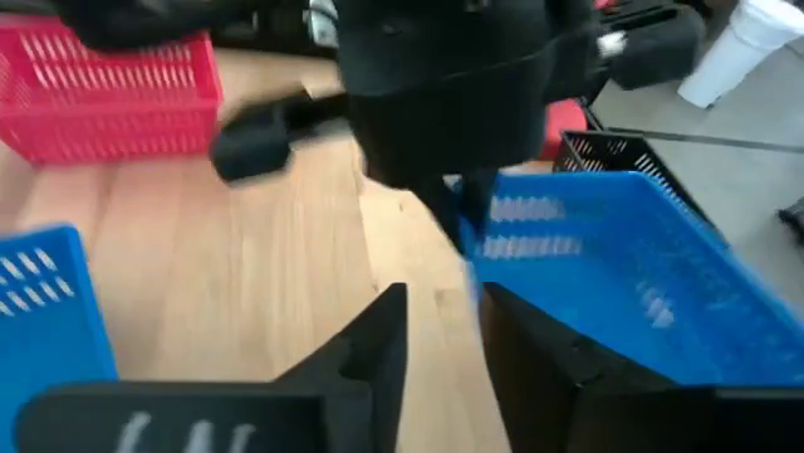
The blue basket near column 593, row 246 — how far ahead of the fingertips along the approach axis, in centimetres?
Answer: 14.8 cm.
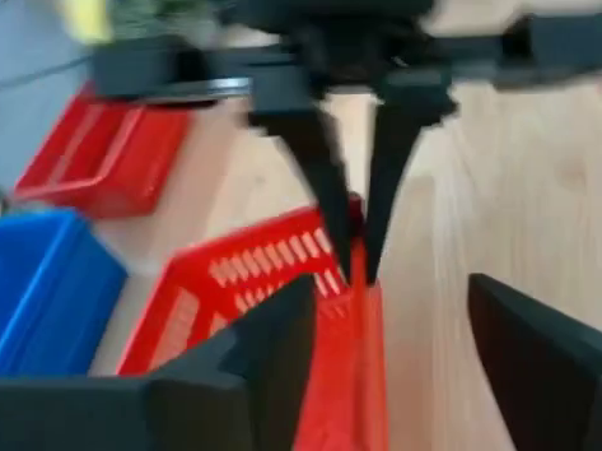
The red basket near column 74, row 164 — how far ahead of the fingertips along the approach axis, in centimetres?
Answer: 30.6 cm.
